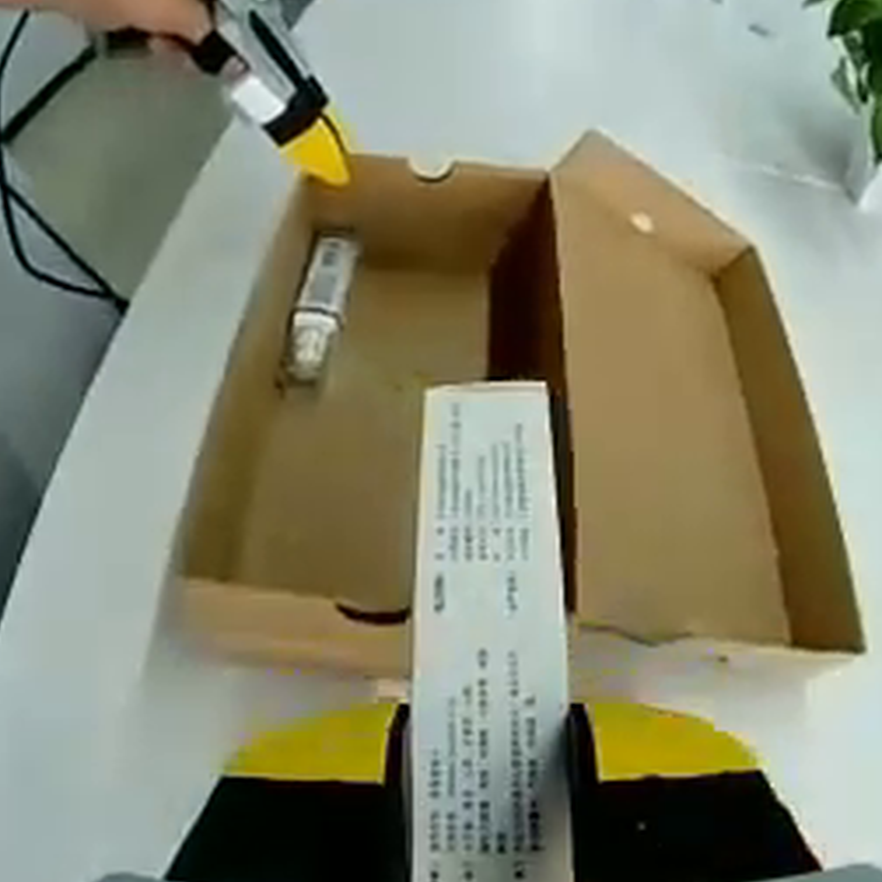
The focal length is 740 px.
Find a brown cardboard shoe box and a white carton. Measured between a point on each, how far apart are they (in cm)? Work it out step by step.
Brown cardboard shoe box: at (586, 281), depth ≈ 39.9 cm
White carton: at (495, 848), depth ≈ 9.9 cm
Offset across the image ≈ 13.8 cm
Depth offset = 39.9 − 9.9 = 30.0 cm
Total distance = √(offset across the image² + depth offset²) = √(13.8² + 30.0²) = 33.0 cm
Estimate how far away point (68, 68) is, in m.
2.109
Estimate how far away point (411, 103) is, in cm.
66.8
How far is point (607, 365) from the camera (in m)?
0.367
